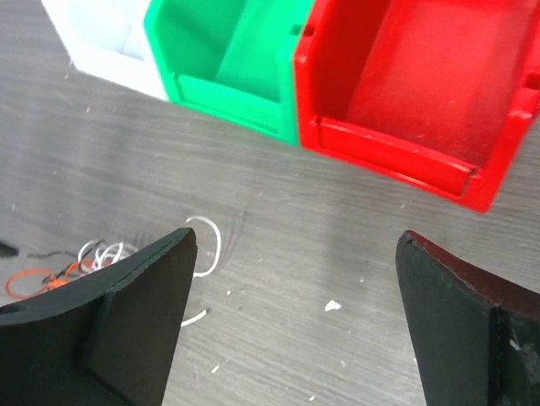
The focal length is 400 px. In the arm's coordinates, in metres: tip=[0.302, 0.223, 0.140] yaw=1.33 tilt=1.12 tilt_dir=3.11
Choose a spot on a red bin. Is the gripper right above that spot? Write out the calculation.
Red bin: pixel (427, 46)
Going straight down, the gripper lands at: (372, 253)
Offset right in the picture ≈ 0.047 m
Offset up in the picture ≈ 0.136 m
Picture right, in the arm's axes = (cos(yaw), sin(yaw)) = (cos(1.33), sin(1.33)) = (0.238, 0.971)
Picture up, in the arm's axes = (-sin(yaw), cos(yaw)) = (-0.971, 0.238)
Move = offset right × picture right + offset up × picture up = 0.047 × (0.238, 0.971) + 0.136 × (-0.971, 0.238) = (-0.121, 0.078) m
Target = tip + move = (0.302, 0.223) + (-0.121, 0.078) = (0.181, 0.301) m
Length of the move = √((-0.121)² + 0.078²) = 0.144 m
Lined up (within 0.02 m)? 0.144 ≥ 0.02, so no
